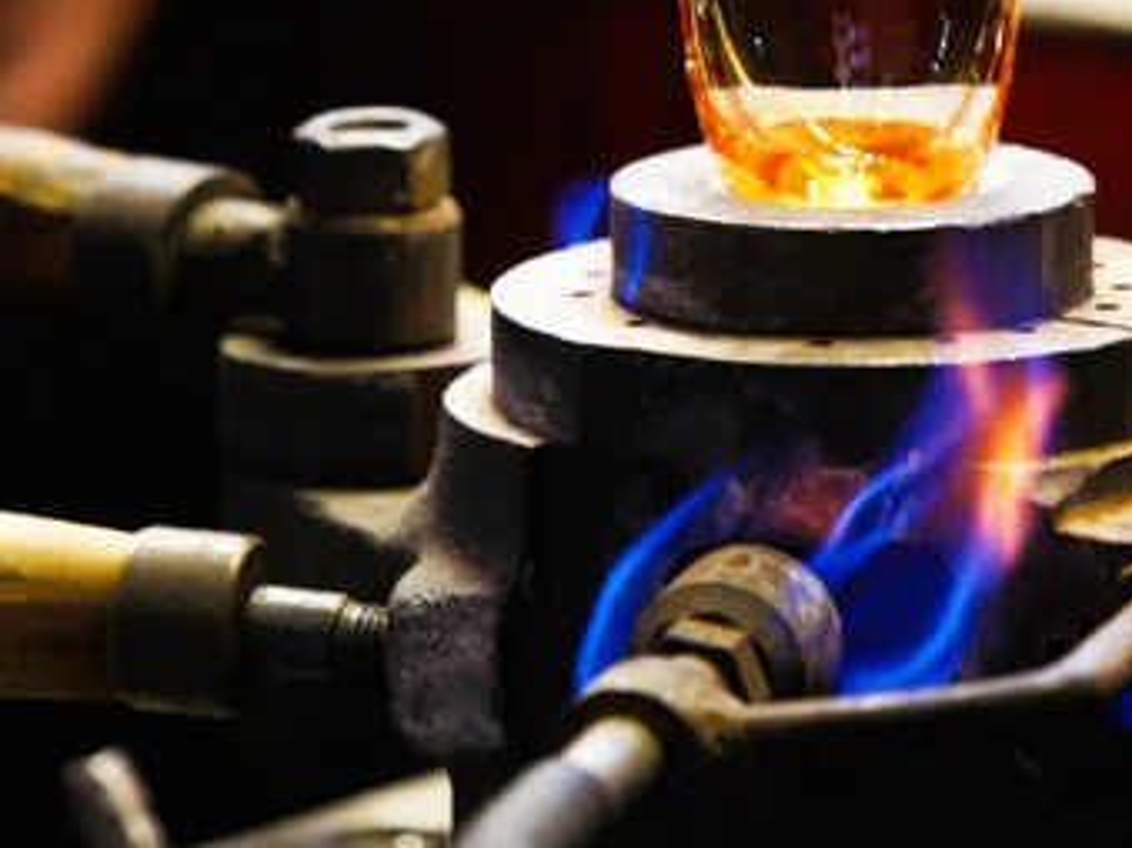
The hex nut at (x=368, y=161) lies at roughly 47.2 in from the camera.
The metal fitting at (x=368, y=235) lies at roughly 47.0 in from the camera.
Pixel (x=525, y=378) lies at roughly 42.6 in from the camera.
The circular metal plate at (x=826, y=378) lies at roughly 41.2 in from the camera.
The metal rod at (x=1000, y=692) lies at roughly 38.9 in from the camera.
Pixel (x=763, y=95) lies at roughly 43.8 in from the camera.
